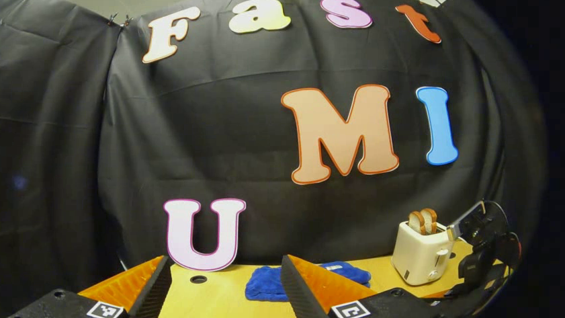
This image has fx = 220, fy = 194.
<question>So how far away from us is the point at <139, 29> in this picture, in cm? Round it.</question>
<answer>69cm</answer>
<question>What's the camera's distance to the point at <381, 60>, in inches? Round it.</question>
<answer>25in</answer>
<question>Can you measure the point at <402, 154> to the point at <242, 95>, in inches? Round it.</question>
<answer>21in</answer>
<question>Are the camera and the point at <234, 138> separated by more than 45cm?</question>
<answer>yes</answer>
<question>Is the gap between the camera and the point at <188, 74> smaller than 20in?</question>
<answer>no</answer>
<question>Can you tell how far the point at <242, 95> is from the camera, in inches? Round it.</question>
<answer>25in</answer>
